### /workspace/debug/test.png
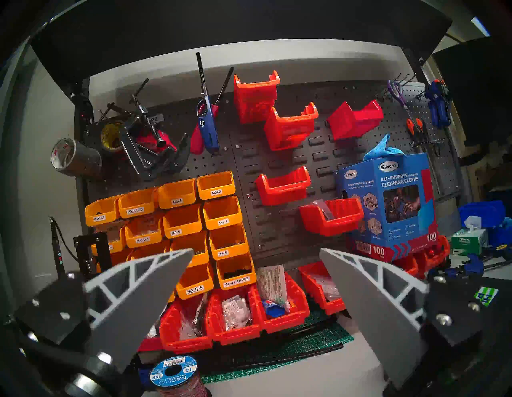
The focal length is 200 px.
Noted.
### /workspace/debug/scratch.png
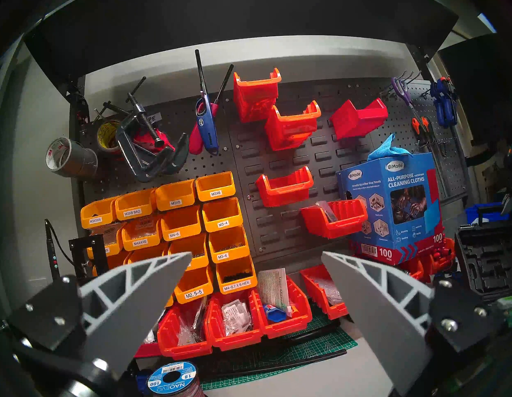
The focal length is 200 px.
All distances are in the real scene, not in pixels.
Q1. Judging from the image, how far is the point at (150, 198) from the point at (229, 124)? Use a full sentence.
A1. The 3D distance between the point at (150, 198) and the point at (229, 124) comes to 30.8 cm.

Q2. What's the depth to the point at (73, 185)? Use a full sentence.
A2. Judging by eye, the point at (73, 185) is 50.6 cm from the camera.

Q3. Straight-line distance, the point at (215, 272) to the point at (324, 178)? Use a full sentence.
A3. The 3D distance between the point at (215, 272) and the point at (324, 178) comes to 41.0 cm.

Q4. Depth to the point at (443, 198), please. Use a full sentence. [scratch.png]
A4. The range from the camera to the point at (443, 198) is 64.2 cm.

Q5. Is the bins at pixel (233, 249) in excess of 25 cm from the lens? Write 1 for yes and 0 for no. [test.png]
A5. 1

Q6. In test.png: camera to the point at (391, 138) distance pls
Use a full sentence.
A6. The distance from the camera to the point at (391, 138) is 64.5 cm.

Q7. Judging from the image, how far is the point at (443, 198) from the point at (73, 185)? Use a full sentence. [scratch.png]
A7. The distance of the point at (443, 198) from the point at (73, 185) is about 123.8 cm.

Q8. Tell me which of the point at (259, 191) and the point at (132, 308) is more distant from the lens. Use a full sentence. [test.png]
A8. Of the point at (259, 191) and the point at (132, 308), the one farther from the camera is the point at (259, 191).

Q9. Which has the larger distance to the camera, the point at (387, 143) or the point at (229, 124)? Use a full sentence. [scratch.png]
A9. Seen from the camera, of the point at (387, 143) and the point at (229, 124) the further one is the point at (229, 124).

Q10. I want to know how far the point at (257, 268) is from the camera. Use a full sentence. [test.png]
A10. Looking through the camera, the point at (257, 268) is about 51.2 cm away.

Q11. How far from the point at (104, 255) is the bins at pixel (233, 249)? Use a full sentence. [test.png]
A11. The distance of the bins at pixel (233, 249) from the point at (104, 255) is about 29.9 cm.

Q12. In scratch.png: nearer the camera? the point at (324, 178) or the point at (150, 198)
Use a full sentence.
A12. Of the point at (324, 178) and the point at (150, 198), the camera is closer to the point at (150, 198).

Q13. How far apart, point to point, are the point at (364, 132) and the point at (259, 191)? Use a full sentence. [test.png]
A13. The point at (364, 132) and the point at (259, 191) are 37.7 cm apart.

